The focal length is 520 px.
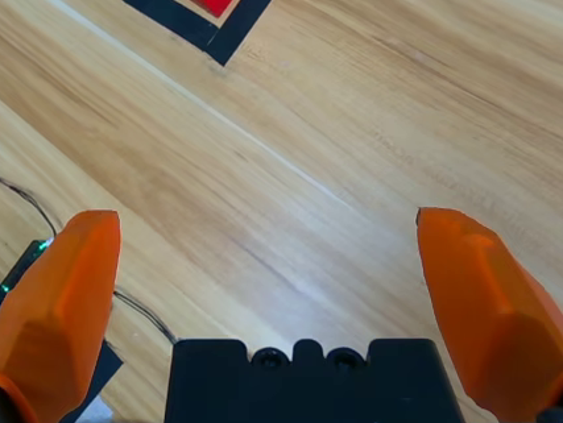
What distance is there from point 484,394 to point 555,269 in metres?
0.21

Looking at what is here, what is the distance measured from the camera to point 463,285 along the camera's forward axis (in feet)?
0.40

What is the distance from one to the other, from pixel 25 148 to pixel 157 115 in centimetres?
11.3

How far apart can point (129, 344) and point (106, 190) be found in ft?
0.36

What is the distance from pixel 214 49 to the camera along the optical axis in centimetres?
35.3

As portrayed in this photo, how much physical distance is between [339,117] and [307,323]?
131 millimetres

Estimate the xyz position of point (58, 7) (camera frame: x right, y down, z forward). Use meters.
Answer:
(-0.173, -0.159, 0.386)

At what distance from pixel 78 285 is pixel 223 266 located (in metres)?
0.23

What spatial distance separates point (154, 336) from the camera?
0.35 meters

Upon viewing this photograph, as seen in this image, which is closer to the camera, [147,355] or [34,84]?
[147,355]

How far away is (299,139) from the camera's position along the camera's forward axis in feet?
1.10

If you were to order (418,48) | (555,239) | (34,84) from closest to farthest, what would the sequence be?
(555,239), (418,48), (34,84)

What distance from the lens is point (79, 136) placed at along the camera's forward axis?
0.37m

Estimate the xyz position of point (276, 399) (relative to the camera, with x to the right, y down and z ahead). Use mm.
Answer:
(-1, 27, 75)

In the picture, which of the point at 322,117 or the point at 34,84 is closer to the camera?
the point at 322,117

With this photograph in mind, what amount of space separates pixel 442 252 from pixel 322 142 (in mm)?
207

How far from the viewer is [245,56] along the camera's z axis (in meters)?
0.35

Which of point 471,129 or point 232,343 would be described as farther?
point 471,129

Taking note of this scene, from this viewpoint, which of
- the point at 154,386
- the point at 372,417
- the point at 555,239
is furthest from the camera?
the point at 154,386

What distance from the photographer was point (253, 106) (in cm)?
34.3

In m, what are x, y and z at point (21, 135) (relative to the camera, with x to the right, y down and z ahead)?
(-0.200, -0.059, 0.384)

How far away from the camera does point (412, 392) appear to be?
77 mm

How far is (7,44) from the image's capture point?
1.295 feet
